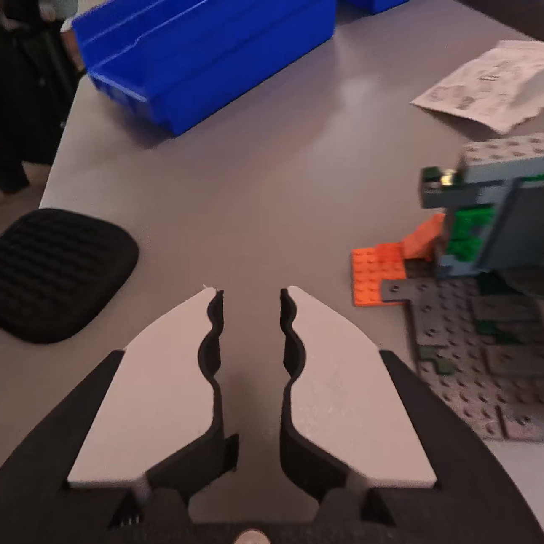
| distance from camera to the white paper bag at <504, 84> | 307mm. |
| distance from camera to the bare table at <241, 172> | 353mm. |
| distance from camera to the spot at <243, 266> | 268mm. |
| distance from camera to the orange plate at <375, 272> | 235mm. |
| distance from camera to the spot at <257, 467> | 169mm. |
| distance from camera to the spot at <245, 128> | 407mm. |
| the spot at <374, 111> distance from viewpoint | 370mm. |
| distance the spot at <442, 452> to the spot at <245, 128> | 398mm. |
